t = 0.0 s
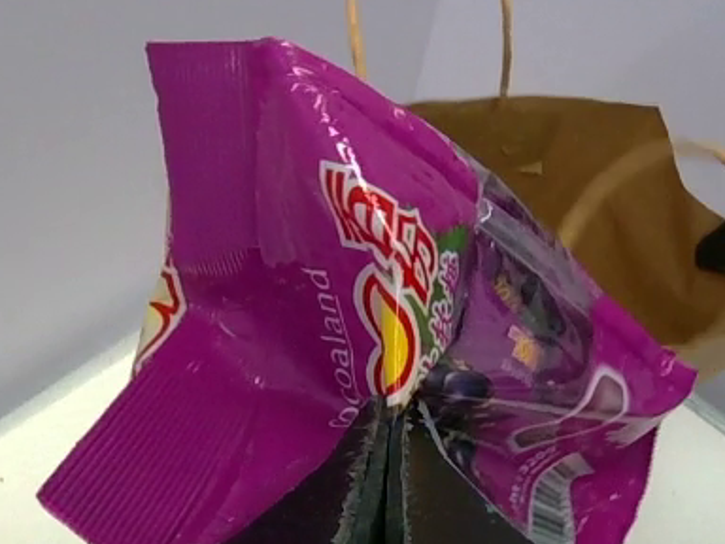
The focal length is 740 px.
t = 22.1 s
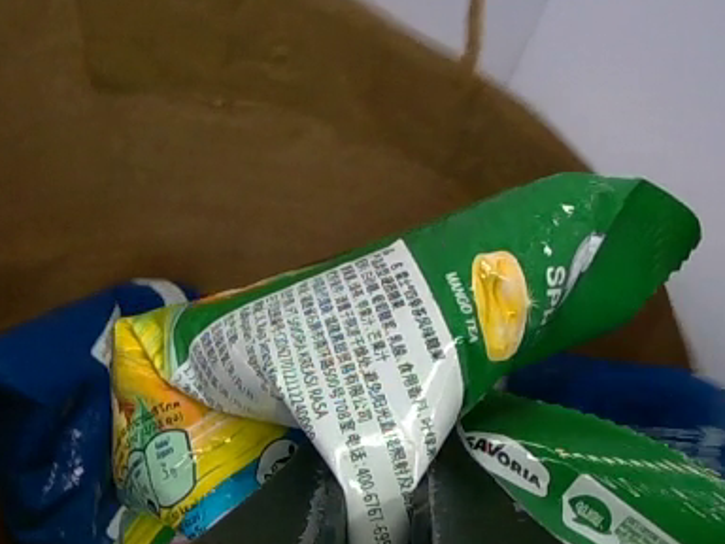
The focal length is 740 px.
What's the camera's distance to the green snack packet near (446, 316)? about 11.1 centimetres
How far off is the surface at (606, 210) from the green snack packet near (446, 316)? about 3.8 centimetres
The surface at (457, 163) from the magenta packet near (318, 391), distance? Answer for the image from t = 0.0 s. about 5.9 centimetres
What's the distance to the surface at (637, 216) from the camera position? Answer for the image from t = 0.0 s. about 35.9 centimetres
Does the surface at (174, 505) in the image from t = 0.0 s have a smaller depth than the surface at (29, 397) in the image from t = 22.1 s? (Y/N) Y
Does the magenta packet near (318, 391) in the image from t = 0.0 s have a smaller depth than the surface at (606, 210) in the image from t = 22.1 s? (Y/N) N
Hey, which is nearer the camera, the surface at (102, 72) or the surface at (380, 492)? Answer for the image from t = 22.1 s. the surface at (380, 492)
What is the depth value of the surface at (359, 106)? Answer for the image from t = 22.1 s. about 22.3 centimetres
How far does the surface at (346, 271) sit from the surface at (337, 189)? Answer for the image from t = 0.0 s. about 1.5 centimetres
